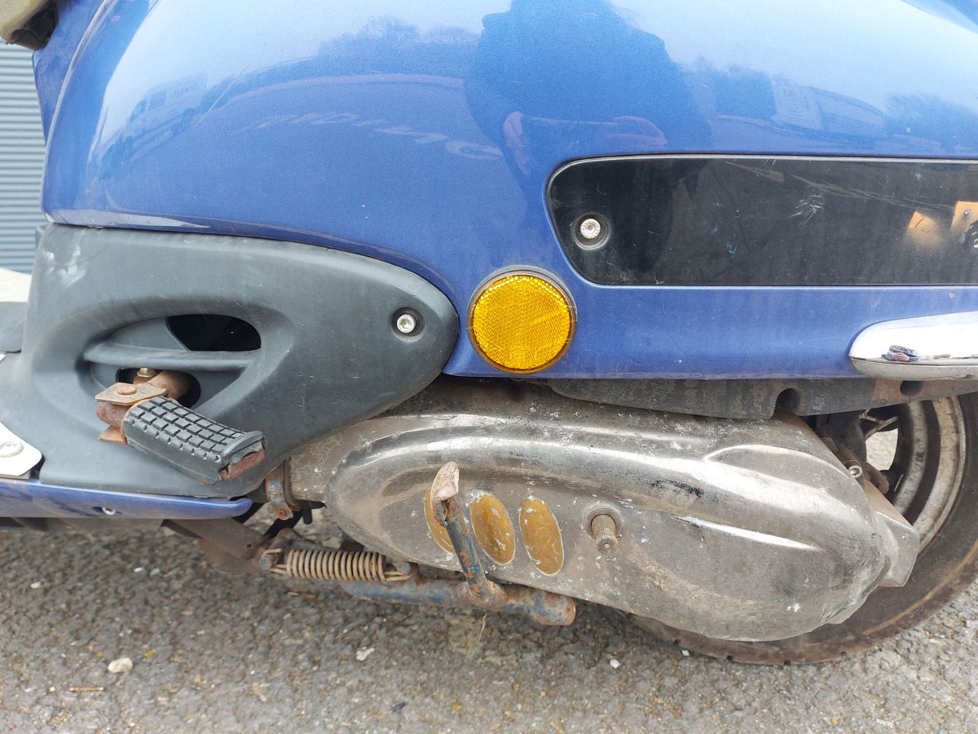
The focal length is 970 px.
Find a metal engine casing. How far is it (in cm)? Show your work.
Pixel: (659, 494)
Edge pixels: (302, 450), (914, 558)
Span in pixels = √((914 − 302)² + (558 − 450)²) = 621 px
Physical span ≈ 37.1 cm
Distance = focal length × physical span ÷ span in pixels = 970 × 37.1 ÷ 621 = 58.0 cm
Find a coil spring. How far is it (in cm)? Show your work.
Pixel: (337, 566)
Edge pixels: (280, 567), (405, 576)
Span in pixels = √((405 − 280)² + (576 − 567)²) = 125 px
Physical span ≈ 8.6 cm
Distance = focal length × physical span ÷ span in pixels = 970 × 8.6 ÷ 125 = 66.7 cm
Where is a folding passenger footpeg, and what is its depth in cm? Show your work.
Pixel: (175, 429)
Edge pixels: (97, 394), (255, 465)
Span in pixels = √((255 − 97)² + (465 − 394)²) = 173 px
Physical span ≈ 9.7 cm
Distance = focal length × physical span ÷ span in pixels = 970 × 9.7 ÷ 173 = 54.4 cm
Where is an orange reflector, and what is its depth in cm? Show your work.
Pixel: (521, 322)
Edge pixels: (468, 321), (573, 323)
Span in pixels = √((573 − 468)² + (323 − 321)²) = 105 px
Physical span ≈ 5.8 cm
Distance = focal length × physical span ÷ span in pixels = 970 × 5.8 ÷ 105 = 53.6 cm
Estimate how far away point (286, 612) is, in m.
0.804
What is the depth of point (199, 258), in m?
0.545
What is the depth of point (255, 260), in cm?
53.7
